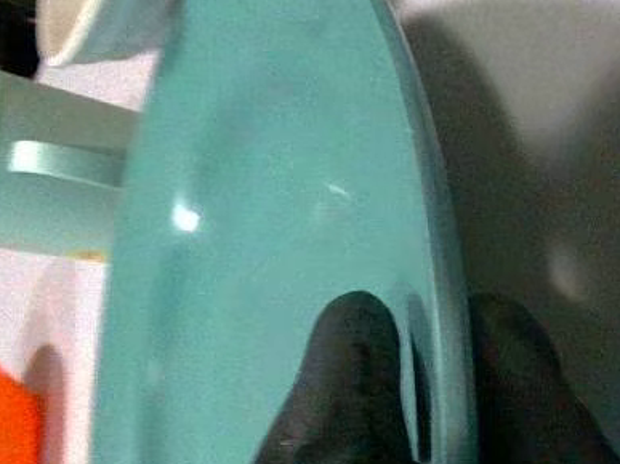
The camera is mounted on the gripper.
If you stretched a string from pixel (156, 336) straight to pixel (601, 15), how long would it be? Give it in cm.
17.7 centimetres
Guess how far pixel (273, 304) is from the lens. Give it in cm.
17.2 centimetres
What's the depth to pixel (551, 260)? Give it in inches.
4.2 inches
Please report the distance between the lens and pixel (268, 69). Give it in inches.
6.5 inches
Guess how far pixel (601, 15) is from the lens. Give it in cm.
10.7 centimetres
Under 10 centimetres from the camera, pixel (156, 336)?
no
